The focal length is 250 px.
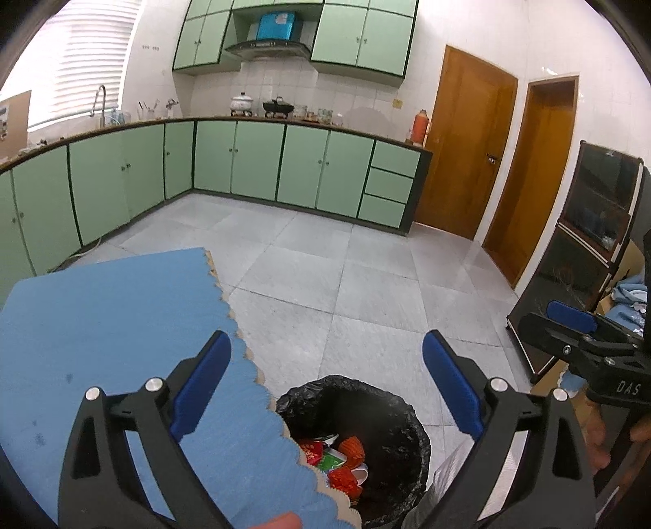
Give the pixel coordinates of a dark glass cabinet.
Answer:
(586, 252)

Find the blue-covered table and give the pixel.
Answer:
(102, 326)

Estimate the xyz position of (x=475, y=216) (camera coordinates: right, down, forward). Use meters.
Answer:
(1.602, -0.547, 2.349)

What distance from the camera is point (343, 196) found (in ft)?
6.552

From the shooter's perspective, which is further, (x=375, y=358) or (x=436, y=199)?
(x=436, y=199)

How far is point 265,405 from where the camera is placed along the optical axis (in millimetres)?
230

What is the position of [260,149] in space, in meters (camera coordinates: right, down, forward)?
(-0.571, -0.989, 1.890)

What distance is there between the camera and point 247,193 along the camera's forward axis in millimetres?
2115

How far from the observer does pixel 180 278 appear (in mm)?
372

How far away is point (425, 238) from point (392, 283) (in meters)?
0.974

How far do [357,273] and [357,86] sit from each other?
6.016 feet

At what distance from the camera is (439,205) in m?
2.376

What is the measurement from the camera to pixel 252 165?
6.465ft

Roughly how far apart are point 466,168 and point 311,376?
2.400 m

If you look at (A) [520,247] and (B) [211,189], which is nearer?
(A) [520,247]

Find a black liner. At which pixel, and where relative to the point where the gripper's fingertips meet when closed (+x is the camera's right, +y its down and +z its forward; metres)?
(391, 431), offset (0.141, 0.335, 0.326)

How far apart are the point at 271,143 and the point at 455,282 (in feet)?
5.862

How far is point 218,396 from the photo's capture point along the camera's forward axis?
225mm

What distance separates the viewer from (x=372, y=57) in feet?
4.748

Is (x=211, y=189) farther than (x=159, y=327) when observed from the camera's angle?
Yes
